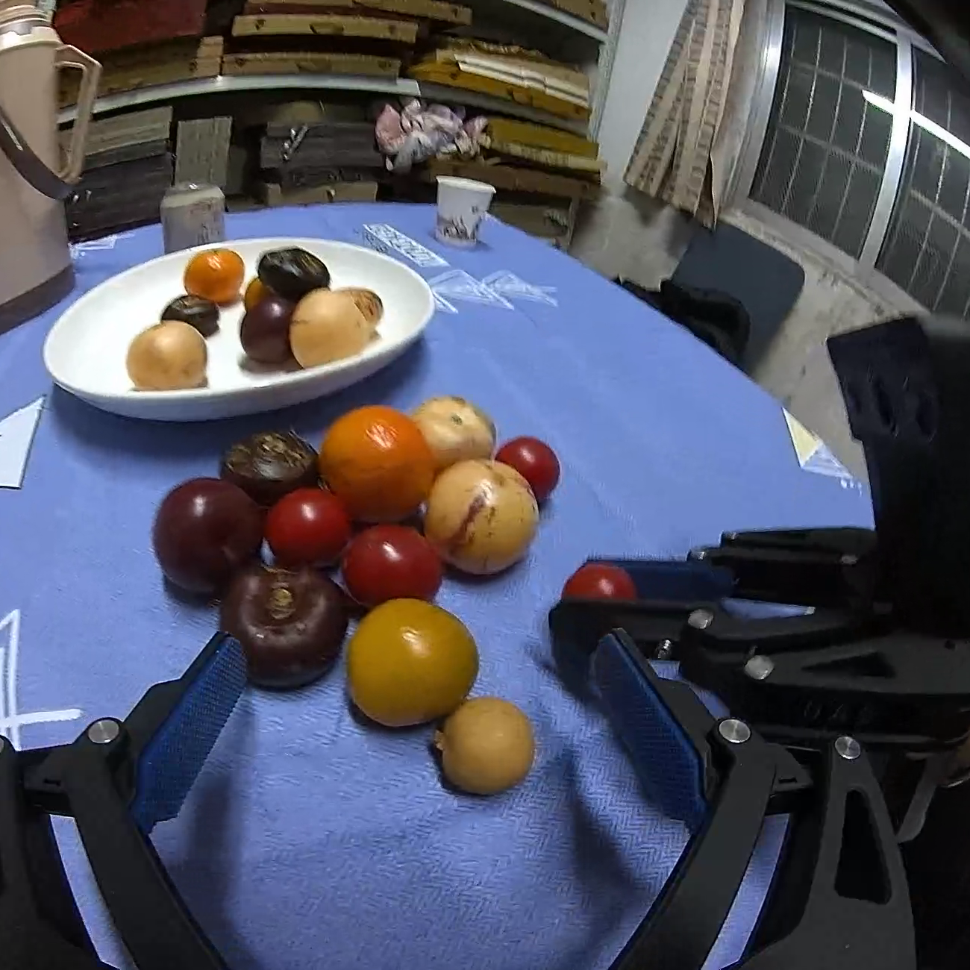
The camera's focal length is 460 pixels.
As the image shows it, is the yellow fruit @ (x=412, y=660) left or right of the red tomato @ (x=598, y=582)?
Left
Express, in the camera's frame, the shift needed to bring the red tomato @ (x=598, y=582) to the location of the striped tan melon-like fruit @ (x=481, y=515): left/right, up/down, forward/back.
Left by 0.038 meters, up by 0.022 meters, forward by 0.014 meters
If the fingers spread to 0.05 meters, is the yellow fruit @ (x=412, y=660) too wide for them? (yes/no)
No
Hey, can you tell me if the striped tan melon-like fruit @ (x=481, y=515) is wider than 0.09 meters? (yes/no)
No
